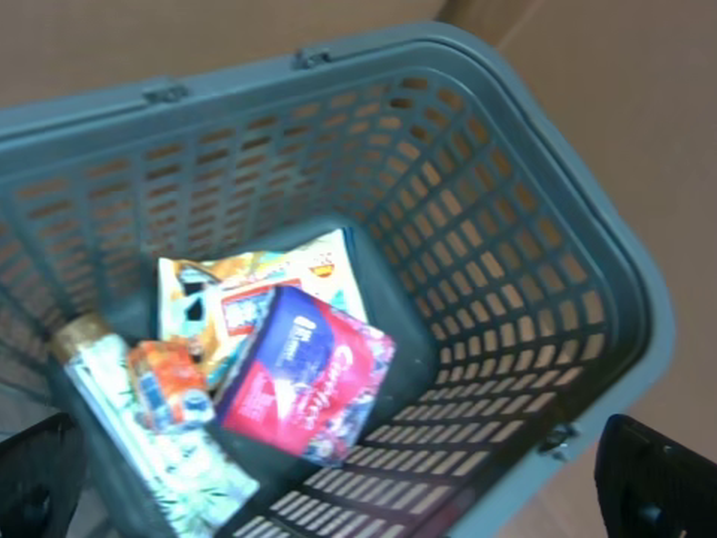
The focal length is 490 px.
What is the true 3D distance from the surface at [45, 331] to the surface at [598, 417]?
40.5 cm.
Could you estimate how far the surface at [647, 384] is from the camera?
32.0 cm.
Estimate the true distance between the surface at [616, 360] and the surface at [563, 481].
33.4 cm.
Which has the larger depth value, the surface at [598, 417] or the surface at [578, 307]?
The surface at [578, 307].
how far away is the surface at [45, 331] from the camera in this shot
37.7 cm.
